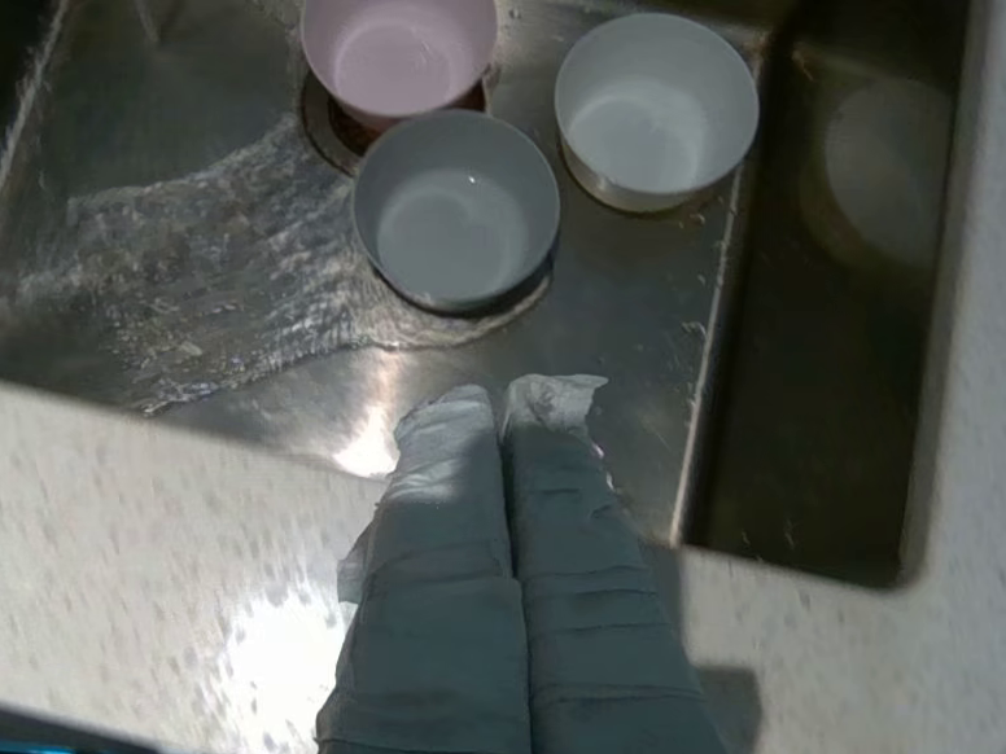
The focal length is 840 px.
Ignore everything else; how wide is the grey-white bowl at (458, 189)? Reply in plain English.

The true width of the grey-white bowl at (458, 189) is 12cm.

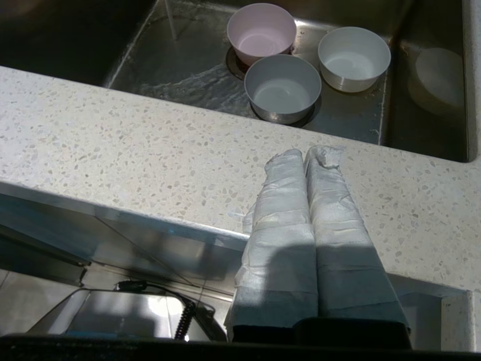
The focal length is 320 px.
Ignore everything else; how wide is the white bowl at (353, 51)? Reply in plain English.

The true width of the white bowl at (353, 51) is 12cm.

